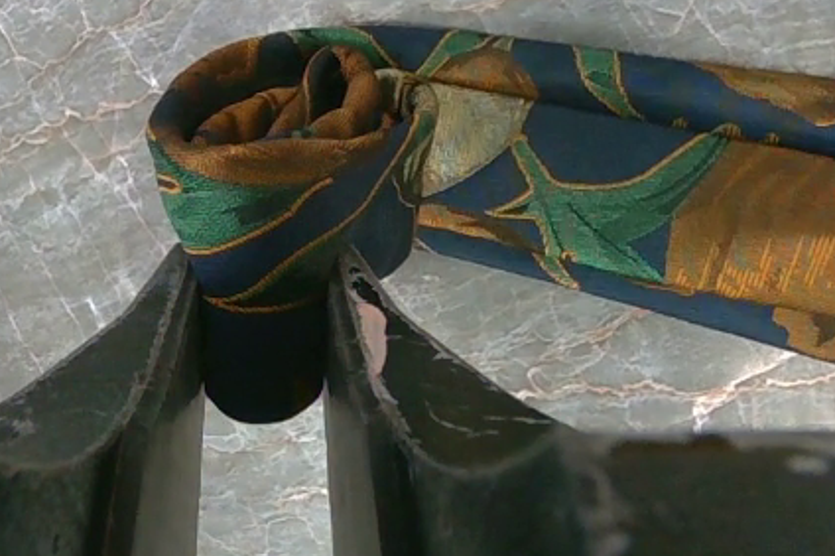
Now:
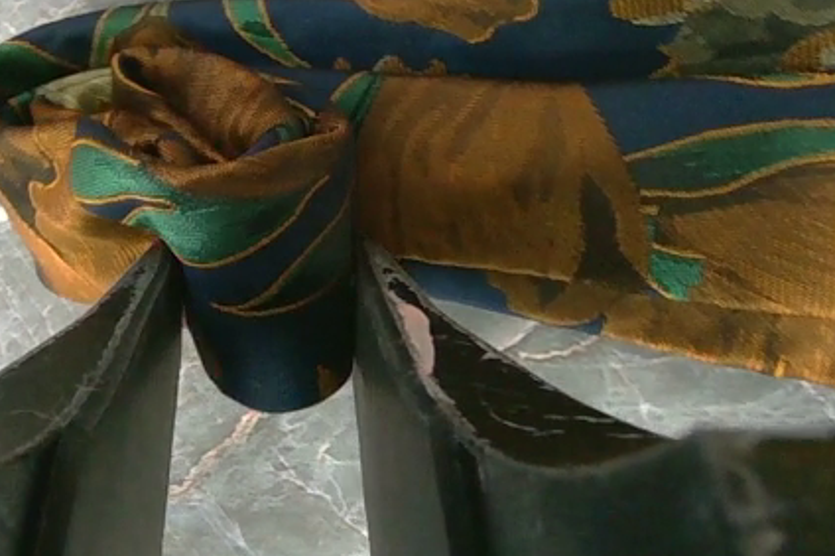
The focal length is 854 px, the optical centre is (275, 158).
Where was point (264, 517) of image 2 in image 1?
hidden
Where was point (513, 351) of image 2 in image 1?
[759, 378]
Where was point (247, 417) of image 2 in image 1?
hidden
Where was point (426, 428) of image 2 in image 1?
on the gripper
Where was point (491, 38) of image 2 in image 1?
out of view
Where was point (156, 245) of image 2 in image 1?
moved
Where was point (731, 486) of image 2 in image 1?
on the gripper
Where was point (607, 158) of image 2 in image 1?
out of view
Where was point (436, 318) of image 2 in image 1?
on the gripper
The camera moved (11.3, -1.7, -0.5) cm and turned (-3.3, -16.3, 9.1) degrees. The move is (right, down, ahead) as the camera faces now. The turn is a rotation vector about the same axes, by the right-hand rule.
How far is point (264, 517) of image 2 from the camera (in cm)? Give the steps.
Same point in image 1: hidden, so can't triangulate
Depth ~ 19.7 cm
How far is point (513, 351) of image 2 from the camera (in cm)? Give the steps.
Same point in image 1: (759, 378)
Lens distortion: small
Corrected for the turn = (759, 378) rotated by (3.3, 16.3, -9.1) degrees = (1180, 255)
Disparity in x = 1180 - 513 = 667 px
Pixels from centre = 1180 - 275 = 905 px
Depth = (focal length * move right - pixels from centre * move ahead) / disparity = (854 * 11.3 - 905 * (-0.5)) / 667 = (9650.2 - (-452.5)) / 667 = 10102.7 / 667 = 15.1 cm
